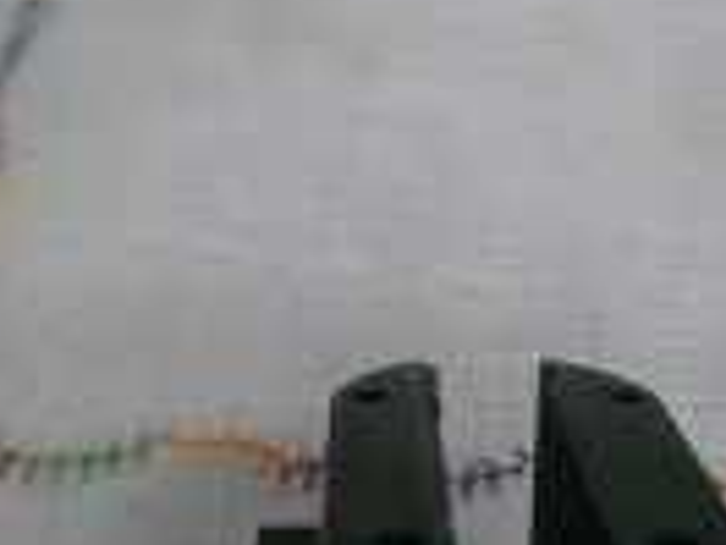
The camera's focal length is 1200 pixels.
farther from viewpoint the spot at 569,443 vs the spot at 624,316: spot at 624,316
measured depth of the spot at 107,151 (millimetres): 141
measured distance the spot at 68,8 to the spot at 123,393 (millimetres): 62
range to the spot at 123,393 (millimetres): 112
